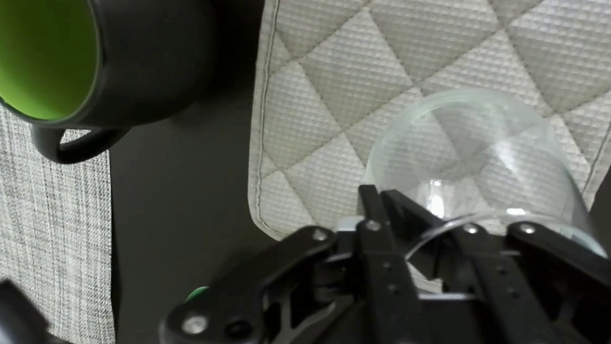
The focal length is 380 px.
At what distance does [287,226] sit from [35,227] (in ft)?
0.89

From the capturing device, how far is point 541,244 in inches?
4.47

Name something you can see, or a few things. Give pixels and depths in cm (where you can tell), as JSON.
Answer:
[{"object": "mat", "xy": [331, 96], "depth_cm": 24.3}, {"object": "glass", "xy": [475, 151]}]

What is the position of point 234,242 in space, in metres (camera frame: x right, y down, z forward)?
(-0.058, 0.058, 0.309)

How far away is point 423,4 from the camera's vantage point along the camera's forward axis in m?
0.21

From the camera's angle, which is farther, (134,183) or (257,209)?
(134,183)

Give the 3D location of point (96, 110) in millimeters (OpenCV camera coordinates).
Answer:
(-97, -29, 179)

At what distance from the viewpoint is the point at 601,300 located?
0.09m

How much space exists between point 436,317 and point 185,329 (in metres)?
0.06

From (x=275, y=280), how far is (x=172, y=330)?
28 mm

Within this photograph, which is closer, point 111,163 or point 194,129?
point 194,129

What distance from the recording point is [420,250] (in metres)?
0.13

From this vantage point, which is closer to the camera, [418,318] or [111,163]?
[418,318]

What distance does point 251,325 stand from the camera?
0.09 meters

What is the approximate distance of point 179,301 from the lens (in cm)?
35.0

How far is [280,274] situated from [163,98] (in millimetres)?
142

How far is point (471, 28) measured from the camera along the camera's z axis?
205 millimetres

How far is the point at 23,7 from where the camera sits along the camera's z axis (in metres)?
0.20
